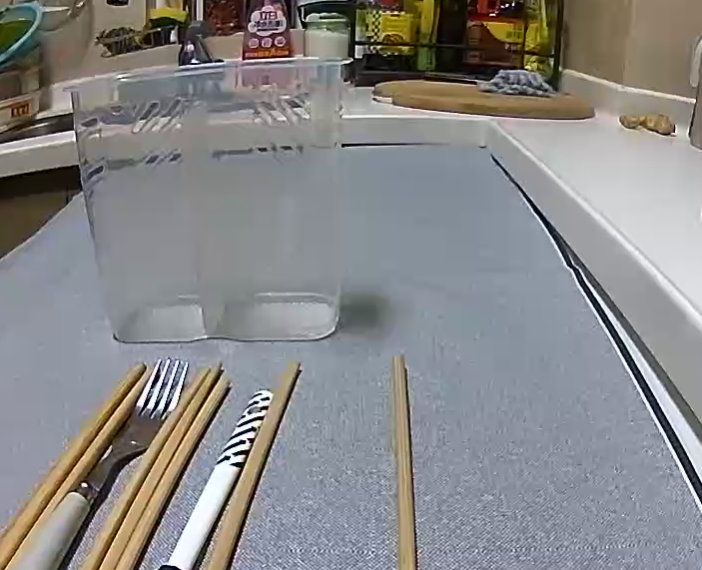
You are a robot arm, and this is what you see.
**Question:** Estimate how far from the lens point (x=432, y=318) is.
(1) 1.125 m
(2) 0.209 m
(3) 0.642 m
(4) 0.366 m
**Answer:** (4)

**Question:** Estimate how far from the lens point (x=229, y=383) is.
(1) 0.551 m
(2) 0.309 m
**Answer:** (2)

**Question:** Estimate how far from the lens point (x=490, y=319) is.
(1) 0.361 m
(2) 0.556 m
**Answer:** (1)

**Question:** Estimate how far from the lens point (x=559, y=263) is.
(1) 0.748 m
(2) 0.253 m
(3) 0.435 m
**Answer:** (3)

**Question:** Estimate how far from the lens point (x=418, y=11) is.
(1) 2.232 m
(2) 1.583 m
(3) 1.123 m
(4) 3.148 m
**Answer:** (3)

**Question:** Estimate how far from the lens point (x=103, y=257) is.
(1) 0.220 m
(2) 0.344 m
**Answer:** (2)

**Question:** Estimate the camera's range to point (x=46, y=387).
(1) 0.314 m
(2) 0.161 m
**Answer:** (1)

